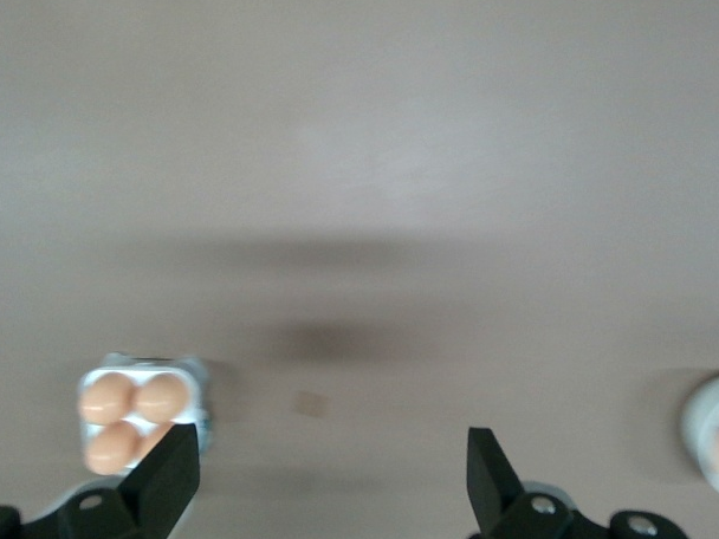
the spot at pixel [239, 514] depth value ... 46.0 centimeters
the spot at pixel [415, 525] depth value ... 45.7 centimeters
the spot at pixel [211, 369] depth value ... 43.8 centimeters
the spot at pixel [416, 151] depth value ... 40.4 centimeters
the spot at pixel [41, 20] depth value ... 39.7 centimeters
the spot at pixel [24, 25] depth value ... 39.8 centimeters
